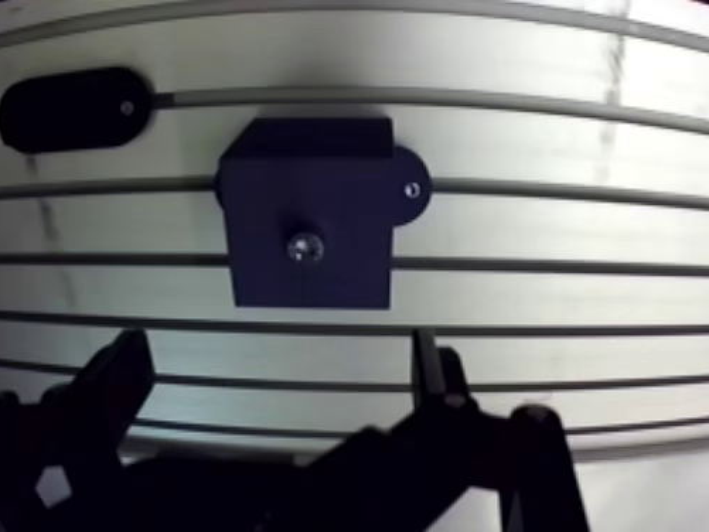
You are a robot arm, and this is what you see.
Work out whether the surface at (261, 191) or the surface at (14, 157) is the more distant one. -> The surface at (14, 157)
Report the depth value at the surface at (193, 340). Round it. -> 14 inches
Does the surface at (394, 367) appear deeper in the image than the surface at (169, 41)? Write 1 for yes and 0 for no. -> 1
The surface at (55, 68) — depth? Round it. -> 10 inches
